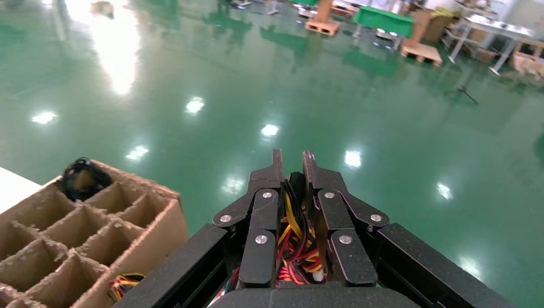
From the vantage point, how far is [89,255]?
21.35 inches

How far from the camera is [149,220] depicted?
0.68 metres

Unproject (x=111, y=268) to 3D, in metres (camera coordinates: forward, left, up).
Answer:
(0.492, 0.288, -0.198)

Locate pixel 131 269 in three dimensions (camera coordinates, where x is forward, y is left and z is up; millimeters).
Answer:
(529, 271, -215)

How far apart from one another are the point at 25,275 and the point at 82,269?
100 mm

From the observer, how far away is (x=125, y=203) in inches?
27.17

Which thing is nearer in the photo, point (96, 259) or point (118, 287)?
point (118, 287)

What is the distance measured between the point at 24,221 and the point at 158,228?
0.28 meters

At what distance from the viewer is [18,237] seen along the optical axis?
55.6 cm

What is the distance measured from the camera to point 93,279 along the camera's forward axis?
0.53m

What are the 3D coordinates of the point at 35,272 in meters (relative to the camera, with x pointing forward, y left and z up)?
(0.536, 0.461, -0.223)

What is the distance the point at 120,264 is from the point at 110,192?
21.5 centimetres

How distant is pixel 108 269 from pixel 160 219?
131mm

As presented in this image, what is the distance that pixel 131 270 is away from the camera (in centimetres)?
52.6

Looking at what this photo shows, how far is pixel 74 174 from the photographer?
2.118 ft

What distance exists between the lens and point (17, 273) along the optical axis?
0.51 metres

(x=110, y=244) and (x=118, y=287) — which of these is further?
(x=110, y=244)

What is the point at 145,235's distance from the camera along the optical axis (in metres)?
0.55

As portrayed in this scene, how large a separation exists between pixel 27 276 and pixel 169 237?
257mm

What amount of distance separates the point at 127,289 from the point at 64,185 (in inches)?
12.51
